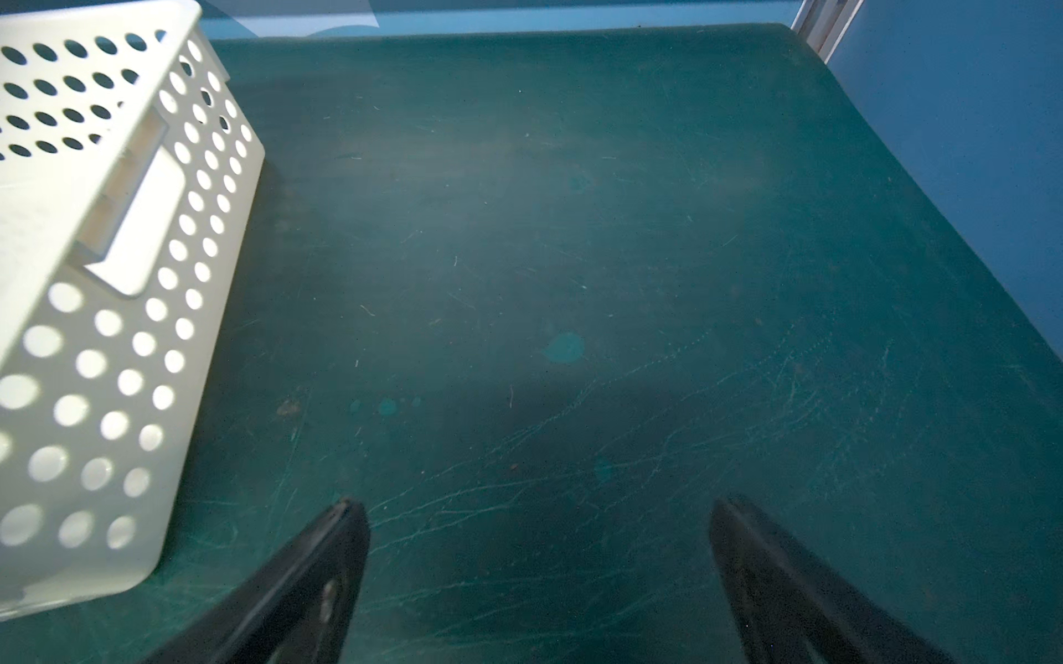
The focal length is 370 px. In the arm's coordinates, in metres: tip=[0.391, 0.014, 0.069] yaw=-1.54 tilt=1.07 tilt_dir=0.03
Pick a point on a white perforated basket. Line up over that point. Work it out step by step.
White perforated basket: at (130, 150)
Going straight down, the gripper lands at: (531, 552)
Offset right in the picture ≈ -0.158 m
Offset up in the picture ≈ 0.119 m
Picture right, in the arm's axes = (cos(yaw), sin(yaw)) = (cos(-1.54), sin(-1.54)) = (0.031, -1.000)
Picture up, in the arm's axes = (-sin(yaw), cos(yaw)) = (1.000, 0.031)
Move = offset right × picture right + offset up × picture up = -0.158 × (0.031, -1.000) + 0.119 × (1.000, 0.031) = (0.114, 0.162) m
Target = tip + move = (0.391, 0.014) + (0.114, 0.162) = (0.505, 0.176) m
Length of the move = √(0.114² + 0.162²) = 0.198 m
Lined up to begin with (within 0.02 m)? 0.198 ≥ 0.02, so no
